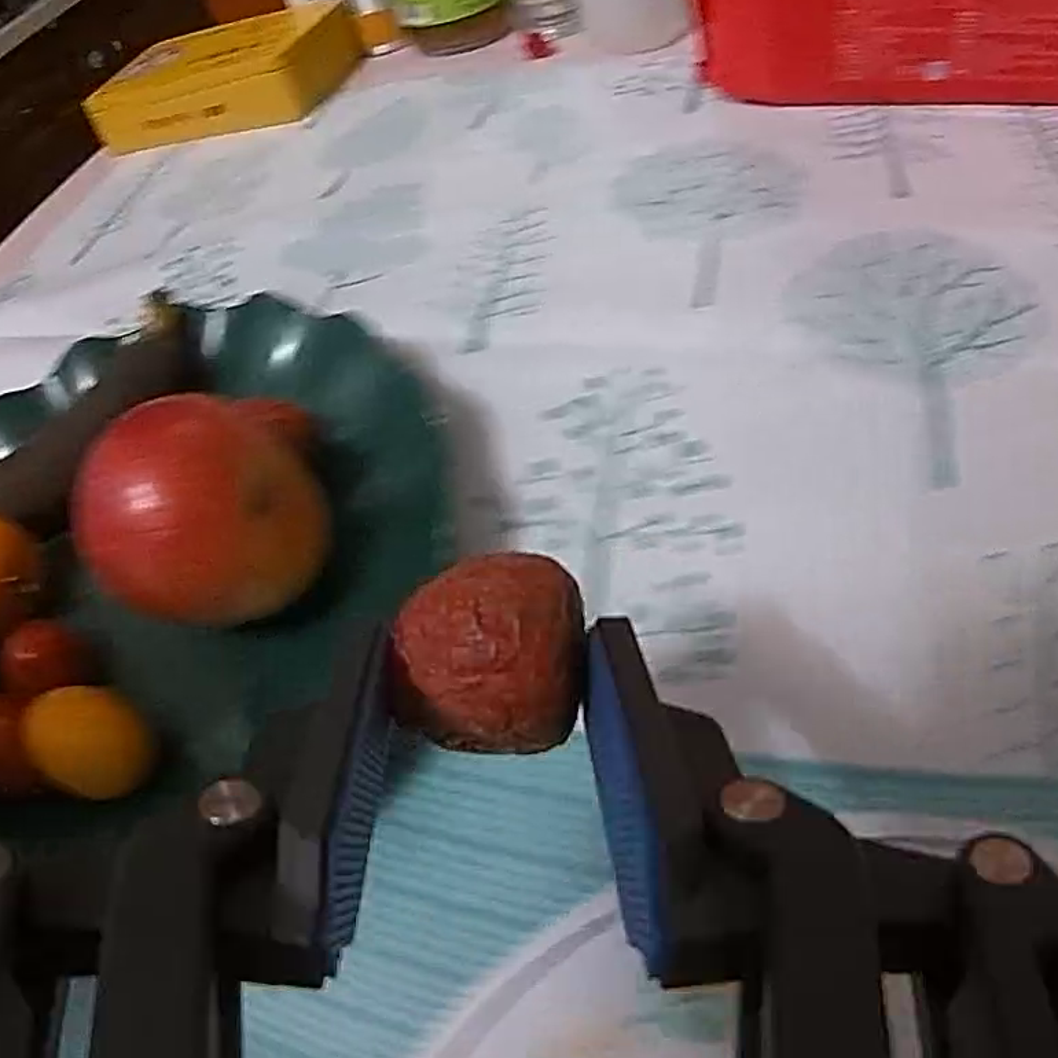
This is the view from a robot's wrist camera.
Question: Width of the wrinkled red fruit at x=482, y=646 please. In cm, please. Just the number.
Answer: 3

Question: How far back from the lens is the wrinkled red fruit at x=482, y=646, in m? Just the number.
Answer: 0.11

